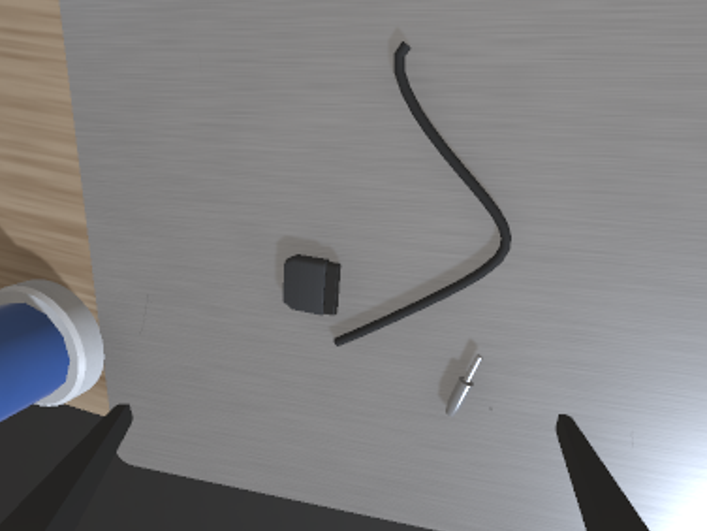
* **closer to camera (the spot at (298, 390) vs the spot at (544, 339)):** spot at (544, 339)
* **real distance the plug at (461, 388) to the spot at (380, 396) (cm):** 5.4
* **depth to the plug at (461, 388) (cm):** 31.1
